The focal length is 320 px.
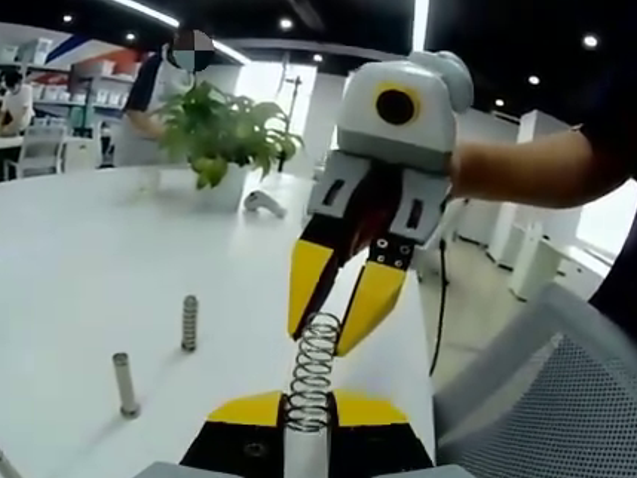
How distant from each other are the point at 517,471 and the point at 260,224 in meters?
0.68

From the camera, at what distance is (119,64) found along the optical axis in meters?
3.85

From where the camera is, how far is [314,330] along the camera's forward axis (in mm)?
134

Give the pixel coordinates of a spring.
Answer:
(314, 373)

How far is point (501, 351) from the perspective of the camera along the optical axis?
0.25m

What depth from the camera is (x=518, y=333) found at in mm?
237

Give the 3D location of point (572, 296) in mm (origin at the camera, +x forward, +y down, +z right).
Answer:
(203, 48, 220)

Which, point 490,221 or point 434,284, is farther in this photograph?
point 490,221

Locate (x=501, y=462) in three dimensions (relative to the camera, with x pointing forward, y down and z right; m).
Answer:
(0.177, 0.184, 0.152)

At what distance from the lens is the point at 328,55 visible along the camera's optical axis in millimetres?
4790

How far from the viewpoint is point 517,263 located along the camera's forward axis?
3.58 metres

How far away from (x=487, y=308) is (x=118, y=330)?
3234 millimetres

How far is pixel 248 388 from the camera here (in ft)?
0.80

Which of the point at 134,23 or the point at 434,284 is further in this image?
the point at 134,23

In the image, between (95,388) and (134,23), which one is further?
(134,23)

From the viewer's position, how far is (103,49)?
11.520 ft

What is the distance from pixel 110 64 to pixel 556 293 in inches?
229.49

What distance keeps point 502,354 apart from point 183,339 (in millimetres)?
301
